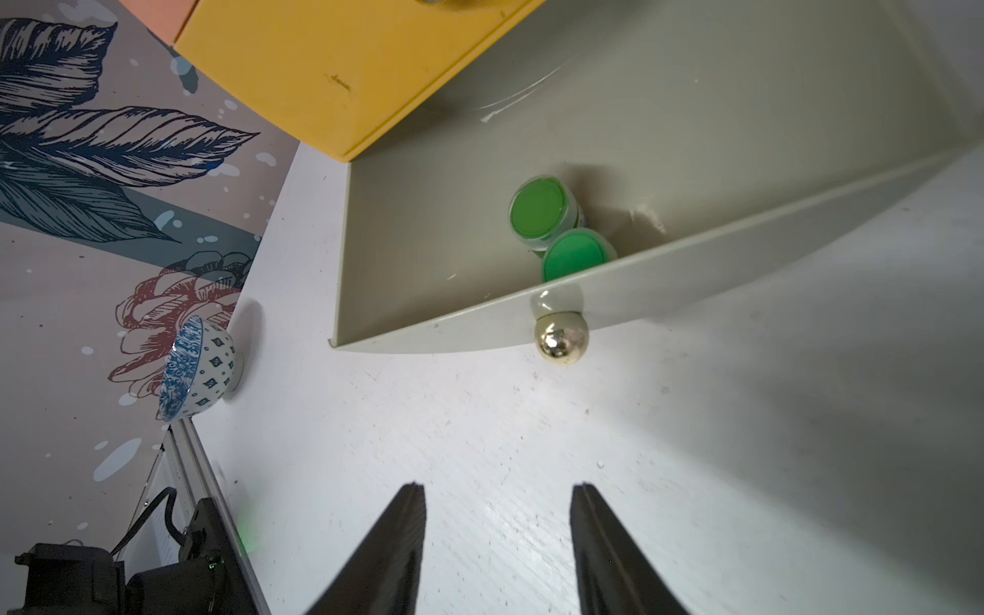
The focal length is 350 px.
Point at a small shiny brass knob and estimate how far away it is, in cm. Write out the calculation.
Pixel: (561, 329)
Edge pixels: (535, 341), (589, 335)
Apparent span = √((589 − 535)² + (341 − 335)²) = 54 px
Real span ≈ 2.2 cm
Depth = focal length × real span ÷ apparent span = 350 × 2.2 ÷ 54 = 14.3 cm
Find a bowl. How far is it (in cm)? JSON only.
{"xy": [203, 370], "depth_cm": 38.5}
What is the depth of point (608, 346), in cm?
19.0
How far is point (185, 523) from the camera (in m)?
0.43
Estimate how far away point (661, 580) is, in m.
0.06
